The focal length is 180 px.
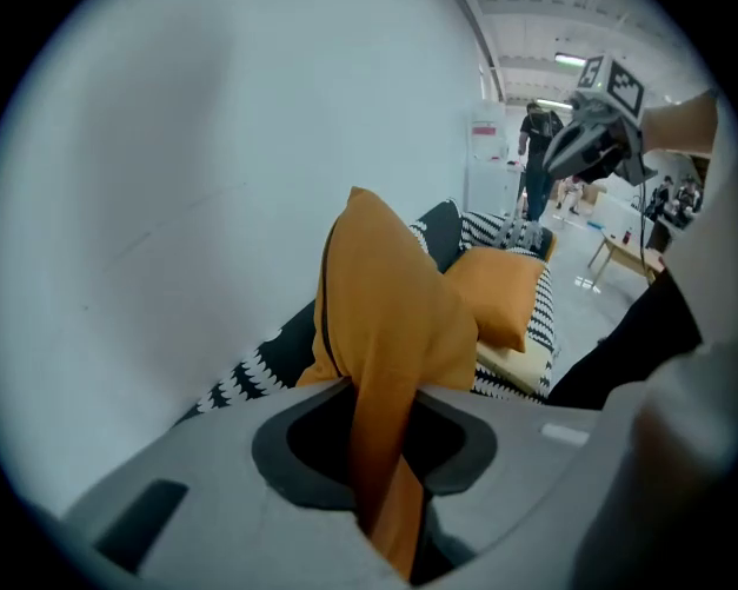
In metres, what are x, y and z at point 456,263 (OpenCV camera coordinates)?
(0.390, -0.142, 0.742)

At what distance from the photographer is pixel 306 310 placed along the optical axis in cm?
40.8

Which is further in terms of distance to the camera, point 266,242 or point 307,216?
point 307,216

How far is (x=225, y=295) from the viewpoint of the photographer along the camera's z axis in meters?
0.268

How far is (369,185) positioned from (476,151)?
1242 millimetres

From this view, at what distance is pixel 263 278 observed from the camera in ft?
1.044

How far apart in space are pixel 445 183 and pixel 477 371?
972mm

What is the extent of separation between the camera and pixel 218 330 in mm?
270

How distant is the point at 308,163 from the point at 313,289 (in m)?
0.282

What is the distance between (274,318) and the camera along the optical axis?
14.22 inches

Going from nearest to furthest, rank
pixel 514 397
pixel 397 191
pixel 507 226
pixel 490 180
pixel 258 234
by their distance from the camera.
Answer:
pixel 258 234, pixel 514 397, pixel 397 191, pixel 507 226, pixel 490 180

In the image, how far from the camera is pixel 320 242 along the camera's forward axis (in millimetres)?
396

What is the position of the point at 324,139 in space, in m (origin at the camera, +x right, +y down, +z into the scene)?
(-0.098, -0.336, 0.305)

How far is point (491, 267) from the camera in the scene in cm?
60.6

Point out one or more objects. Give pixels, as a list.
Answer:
- fabric (389, 466)

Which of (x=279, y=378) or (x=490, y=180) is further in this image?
(x=490, y=180)

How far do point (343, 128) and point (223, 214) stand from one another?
330mm

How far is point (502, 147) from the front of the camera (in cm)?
85.8
